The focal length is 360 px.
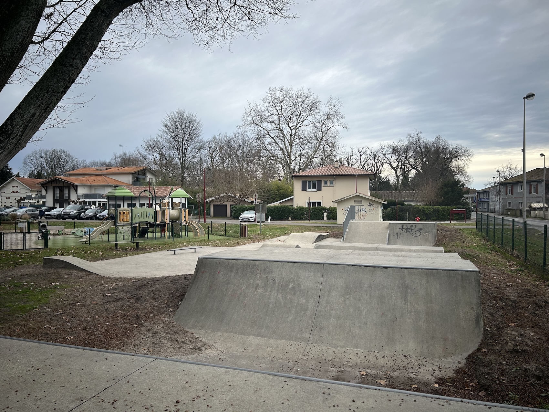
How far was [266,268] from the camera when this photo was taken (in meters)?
6.29

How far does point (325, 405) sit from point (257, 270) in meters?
3.35

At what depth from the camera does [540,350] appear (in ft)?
13.8

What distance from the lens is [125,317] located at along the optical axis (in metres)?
5.96

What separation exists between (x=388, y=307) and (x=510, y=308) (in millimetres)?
2018

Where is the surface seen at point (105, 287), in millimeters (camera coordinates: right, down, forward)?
(-3781, 1824, 7965)

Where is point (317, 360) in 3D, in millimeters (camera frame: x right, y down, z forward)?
(556, 2009, 4617)

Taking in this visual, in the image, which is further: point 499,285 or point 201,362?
point 499,285

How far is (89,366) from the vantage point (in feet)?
12.6

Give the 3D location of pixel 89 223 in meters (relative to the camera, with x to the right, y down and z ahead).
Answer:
(-19.54, 1.84, 37.50)

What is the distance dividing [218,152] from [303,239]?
150 feet

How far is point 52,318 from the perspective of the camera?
19.5 ft

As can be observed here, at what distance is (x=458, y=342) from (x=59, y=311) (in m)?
6.44

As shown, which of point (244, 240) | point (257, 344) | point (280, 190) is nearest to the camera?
point (257, 344)

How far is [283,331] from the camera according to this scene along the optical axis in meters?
5.31

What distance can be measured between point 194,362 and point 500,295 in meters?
5.15

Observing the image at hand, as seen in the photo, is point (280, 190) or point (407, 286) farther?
point (280, 190)

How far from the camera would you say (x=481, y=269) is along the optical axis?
8.63 metres

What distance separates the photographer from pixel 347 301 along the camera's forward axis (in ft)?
17.9

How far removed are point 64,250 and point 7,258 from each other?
2.80 metres

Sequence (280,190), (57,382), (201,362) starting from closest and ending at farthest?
(57,382), (201,362), (280,190)

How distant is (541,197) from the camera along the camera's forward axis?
57062 millimetres

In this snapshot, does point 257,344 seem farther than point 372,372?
Yes
